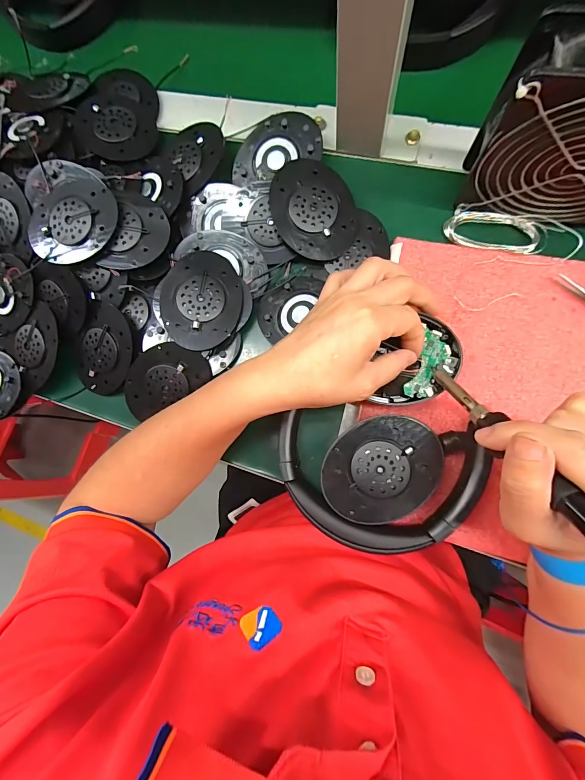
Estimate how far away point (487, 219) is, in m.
0.283
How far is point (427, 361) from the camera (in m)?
0.271
